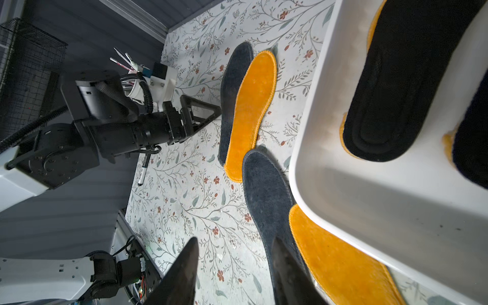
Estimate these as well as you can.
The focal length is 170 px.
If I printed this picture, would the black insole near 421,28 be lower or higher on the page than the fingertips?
higher
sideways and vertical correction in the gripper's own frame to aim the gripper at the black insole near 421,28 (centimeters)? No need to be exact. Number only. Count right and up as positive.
(19, 11)
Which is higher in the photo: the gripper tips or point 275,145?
point 275,145
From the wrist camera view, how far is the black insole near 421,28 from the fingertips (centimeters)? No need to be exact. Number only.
27
